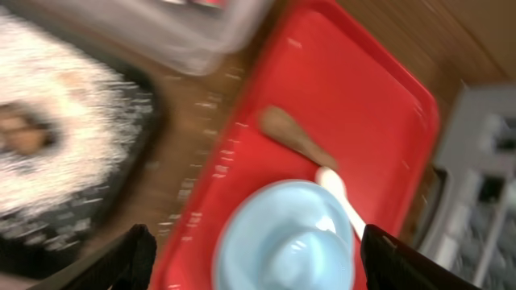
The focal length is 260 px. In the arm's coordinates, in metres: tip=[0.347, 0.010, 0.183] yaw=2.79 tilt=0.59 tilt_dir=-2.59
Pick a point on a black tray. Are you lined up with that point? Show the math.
Black tray: at (35, 261)
Where the gripper would land: (186, 176)
Offset right in the picture: about -0.127 m
Offset up in the picture: about -0.069 m
Picture right, in the arm's axes = (cos(yaw), sin(yaw)) = (cos(2.79), sin(2.79)) = (-0.939, 0.344)
Picture up, in the arm's axes = (-sin(yaw), cos(yaw)) = (-0.344, -0.939)
Move = offset right * picture right + offset up * picture up = -0.127 * (-0.939, 0.344) + (-0.069) * (-0.344, -0.939) = (0.143, 0.021) m
New position = tip + move = (0.347, 0.010) + (0.143, 0.021) = (0.490, 0.031) m
Length of the move = sqrt(0.143^2 + 0.021^2) = 0.145 m
Lined up (within 0.02 m)? 0.145 >= 0.02, so no
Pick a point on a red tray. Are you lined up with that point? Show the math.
Red tray: at (330, 76)
Where the gripper would land: (186, 176)
Offset right in the picture: about 0.183 m
Offset up in the picture: about 0.126 m
Picture right, in the arm's axes = (cos(yaw), sin(yaw)) = (cos(2.79), sin(2.79)) = (-0.939, 0.344)
Picture up, in the arm's axes = (-sin(yaw), cos(yaw)) = (-0.344, -0.939)
Move = offset right * picture right + offset up * picture up = 0.183 * (-0.939, 0.344) + 0.126 * (-0.344, -0.939) = (-0.215, -0.055) m
New position = tip + move = (0.347, 0.010) + (-0.215, -0.055) = (0.132, -0.045) m
Length of the move = sqrt((-0.215)^2 + (-0.055)^2) = 0.222 m
Lined up (within 0.02 m)? 0.222 >= 0.02, so no
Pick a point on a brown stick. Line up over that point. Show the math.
Brown stick: at (280, 127)
Where the gripper would land: (186, 176)
Offset right in the picture: about 0.094 m
Offset up in the picture: about 0.054 m
Picture right, in the arm's axes = (cos(yaw), sin(yaw)) = (cos(2.79), sin(2.79)) = (-0.939, 0.344)
Picture up, in the arm's axes = (-sin(yaw), cos(yaw)) = (-0.344, -0.939)
Move = offset right * picture right + offset up * picture up = 0.094 * (-0.939, 0.344) + 0.054 * (-0.344, -0.939) = (-0.107, -0.018) m
New position = tip + move = (0.347, 0.010) + (-0.107, -0.018) = (0.240, -0.008) m
Length of the move = sqrt((-0.107)^2 + (-0.018)^2) = 0.109 m
Lined up before the move (within 0.02 m)? 0.109 >= 0.02, so no
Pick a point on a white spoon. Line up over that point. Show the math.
White spoon: at (328, 180)
Where the gripper would land: (186, 176)
Offset right in the picture: about 0.174 m
Offset up in the picture: about -0.009 m
Picture right, in the arm's axes = (cos(yaw), sin(yaw)) = (cos(2.79), sin(2.79)) = (-0.939, 0.344)
Picture up, in the arm's axes = (-sin(yaw), cos(yaw)) = (-0.344, -0.939)
Move = offset right * picture right + offset up * picture up = 0.174 * (-0.939, 0.344) + (-0.009) * (-0.344, -0.939) = (-0.160, 0.068) m
New position = tip + move = (0.347, 0.010) + (-0.160, 0.068) = (0.187, 0.078) m
Length of the move = sqrt((-0.160)^2 + 0.068^2) = 0.174 m
Lined up before the move (within 0.02 m)? 0.174 >= 0.02, so no
